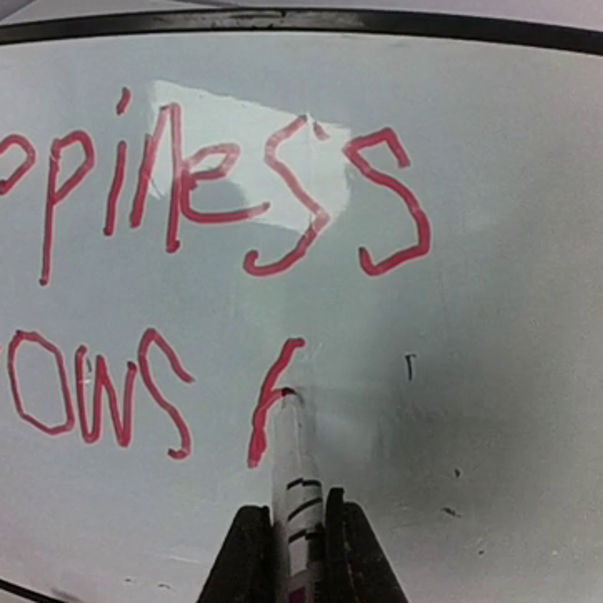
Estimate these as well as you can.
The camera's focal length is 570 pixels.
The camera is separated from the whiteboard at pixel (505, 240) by 12.8 cm.
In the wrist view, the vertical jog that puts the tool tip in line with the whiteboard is 3.1 cm up.
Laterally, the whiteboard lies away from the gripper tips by 4.7 cm right.
